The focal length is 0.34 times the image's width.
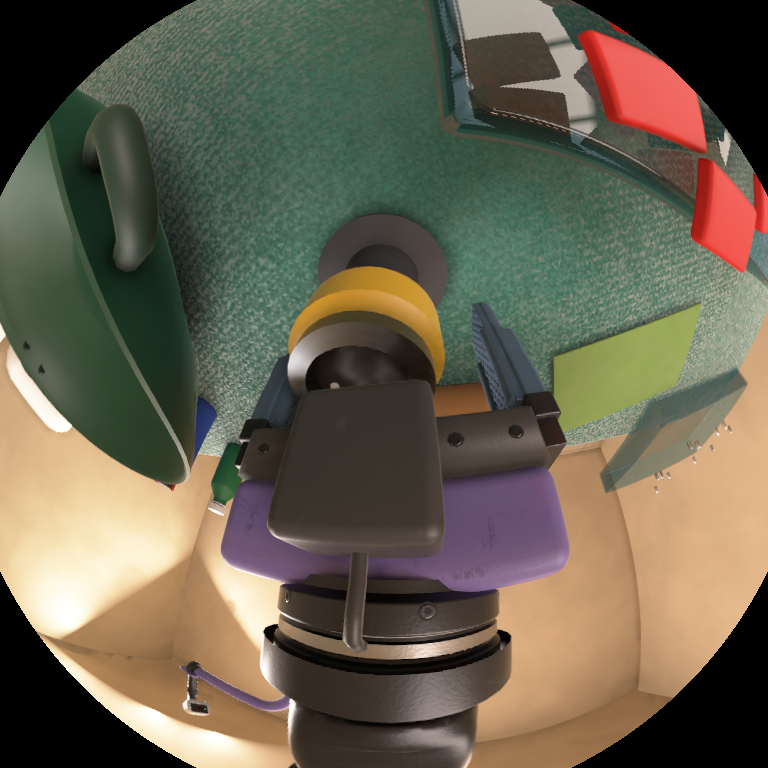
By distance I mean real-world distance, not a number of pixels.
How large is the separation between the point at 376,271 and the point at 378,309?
0.080ft

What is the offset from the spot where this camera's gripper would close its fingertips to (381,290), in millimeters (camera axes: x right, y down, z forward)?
(-7, -2, -66)

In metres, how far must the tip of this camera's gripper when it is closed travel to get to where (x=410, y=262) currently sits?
0.056

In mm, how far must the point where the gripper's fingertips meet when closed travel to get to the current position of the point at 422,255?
65

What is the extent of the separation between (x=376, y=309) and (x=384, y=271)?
0.085 ft

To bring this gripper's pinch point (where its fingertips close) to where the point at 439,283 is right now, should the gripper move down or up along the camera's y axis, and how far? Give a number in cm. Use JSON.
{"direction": "up", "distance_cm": 4.4}

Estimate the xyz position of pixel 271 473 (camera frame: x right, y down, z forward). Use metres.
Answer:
(-0.034, 0.027, 0.070)

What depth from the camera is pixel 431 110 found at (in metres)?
0.097

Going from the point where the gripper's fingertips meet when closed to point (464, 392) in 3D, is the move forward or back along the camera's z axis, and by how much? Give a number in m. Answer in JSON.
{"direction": "forward", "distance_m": 0.099}

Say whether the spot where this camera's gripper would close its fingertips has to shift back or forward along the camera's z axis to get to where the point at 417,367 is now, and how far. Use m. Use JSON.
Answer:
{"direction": "back", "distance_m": 0.064}

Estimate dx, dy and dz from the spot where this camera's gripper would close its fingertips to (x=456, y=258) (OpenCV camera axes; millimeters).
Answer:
(49, -63, 20)

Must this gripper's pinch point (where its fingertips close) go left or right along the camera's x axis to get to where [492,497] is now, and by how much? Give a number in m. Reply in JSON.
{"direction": "right", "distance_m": 0.019}

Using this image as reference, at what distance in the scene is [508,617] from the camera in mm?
1004

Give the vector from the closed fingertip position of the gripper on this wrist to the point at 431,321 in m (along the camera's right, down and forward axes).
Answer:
(0.012, 0.008, -0.060)

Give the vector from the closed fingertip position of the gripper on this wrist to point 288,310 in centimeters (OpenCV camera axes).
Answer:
(-9.3, -3.5, 6.2)

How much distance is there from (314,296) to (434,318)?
0.051 metres

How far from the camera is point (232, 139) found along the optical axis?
0.105 meters

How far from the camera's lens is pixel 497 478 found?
2.24 inches

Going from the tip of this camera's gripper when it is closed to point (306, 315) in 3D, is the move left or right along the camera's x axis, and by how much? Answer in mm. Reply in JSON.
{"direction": "left", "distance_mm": 37}

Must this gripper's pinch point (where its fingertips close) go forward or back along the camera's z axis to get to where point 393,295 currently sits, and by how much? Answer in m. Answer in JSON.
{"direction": "back", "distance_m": 0.066}
